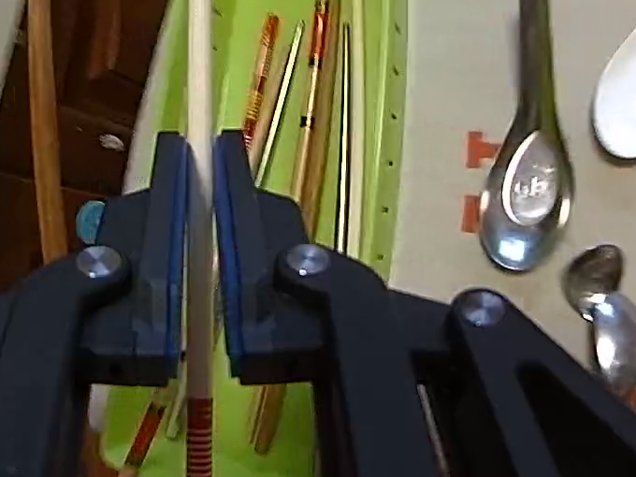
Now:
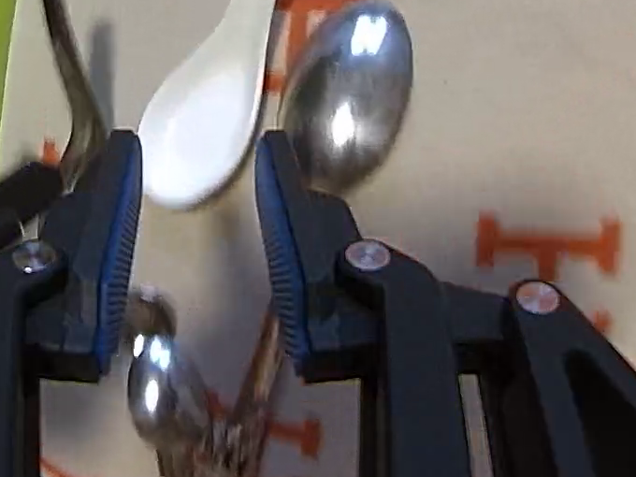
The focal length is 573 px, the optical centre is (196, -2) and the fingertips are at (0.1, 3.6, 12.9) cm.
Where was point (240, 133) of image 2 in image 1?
out of view
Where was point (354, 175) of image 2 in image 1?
out of view
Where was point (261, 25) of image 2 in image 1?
out of view
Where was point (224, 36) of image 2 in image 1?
out of view
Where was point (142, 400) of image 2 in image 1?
[597, 354]
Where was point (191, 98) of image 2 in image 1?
[631, 71]
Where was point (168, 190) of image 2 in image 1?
[626, 147]
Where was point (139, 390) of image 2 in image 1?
[595, 346]
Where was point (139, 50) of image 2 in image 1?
[567, 39]
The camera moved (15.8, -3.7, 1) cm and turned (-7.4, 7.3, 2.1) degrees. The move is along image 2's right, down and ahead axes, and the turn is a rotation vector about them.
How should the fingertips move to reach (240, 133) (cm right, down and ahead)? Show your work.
Same point in image 1: out of view, so can't triangulate
Depth by eye ≈ 18.4 cm
Right of the camera = (x − centre x) × depth ÷ focal length = (240 − 196) × 18.4 ÷ 573 = 1.4 cm
Down from the camera = (y − centre y) × depth ÷ focal length = (133 − (-2)) × 18.4 ÷ 573 = 4.3 cm
From the fingertips = (right, down, depth) − fingertips = (1.4, 4.3, 18.4) − (0.1, 3.6, 12.9) = (1.3, 0.7, 5.5) cm
Would closing now pinch that exact spot? no
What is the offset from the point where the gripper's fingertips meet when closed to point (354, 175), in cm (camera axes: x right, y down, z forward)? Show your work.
Same point in image 1: out of view, so can't triangulate
Depth by eye ≈ 16.6 cm
Right of the camera ≈ 4.9 cm
Down from the camera ≈ 5.5 cm
From the fingertips = (right, down, depth) − fingertips = (4.9, 5.5, 16.6) − (0.1, 3.6, 12.9) = (4.8, 1.9, 3.7) cm
Would closing now pinch that exact spot? no
